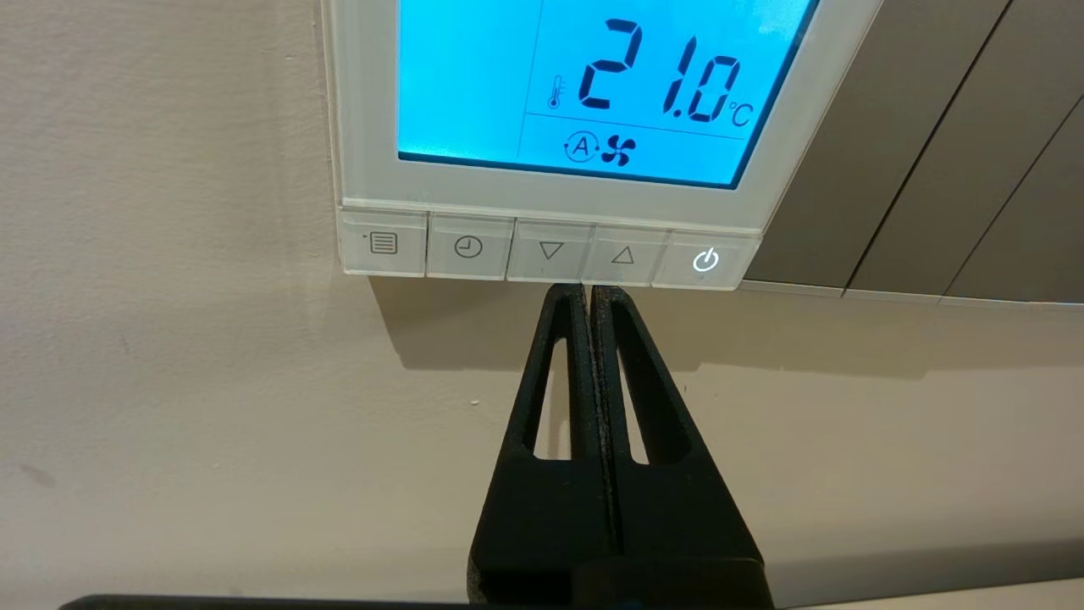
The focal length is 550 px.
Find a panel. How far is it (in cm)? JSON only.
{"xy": [365, 102], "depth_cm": 9.1}
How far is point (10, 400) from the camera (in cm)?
13.7
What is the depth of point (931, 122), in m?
0.11
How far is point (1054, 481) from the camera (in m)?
0.27
